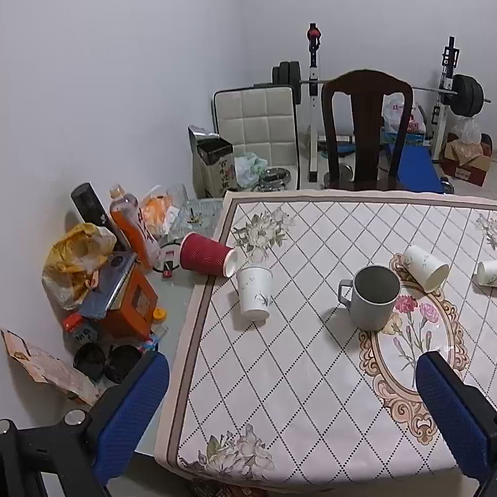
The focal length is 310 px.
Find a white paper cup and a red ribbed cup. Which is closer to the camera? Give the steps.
White paper cup: pixel (254, 294), depth ≈ 55.4 cm
Red ribbed cup: pixel (207, 254), depth ≈ 61.6 cm
Depths: 55.4 < 61.6
Closer: white paper cup
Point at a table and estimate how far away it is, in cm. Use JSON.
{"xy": [318, 424], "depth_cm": 44.3}
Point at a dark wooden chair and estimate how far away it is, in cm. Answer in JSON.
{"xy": [366, 127], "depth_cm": 125.2}
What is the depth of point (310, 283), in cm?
63.2
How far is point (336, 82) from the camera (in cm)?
112.0
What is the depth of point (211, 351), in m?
0.543
